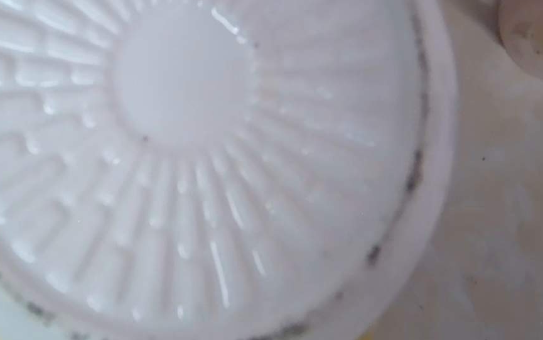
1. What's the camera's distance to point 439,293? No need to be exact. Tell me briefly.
Roughly 205 mm.
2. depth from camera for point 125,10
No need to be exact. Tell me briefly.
Close to 64 mm.
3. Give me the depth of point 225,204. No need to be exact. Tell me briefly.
It's roughly 65 mm from the lens.
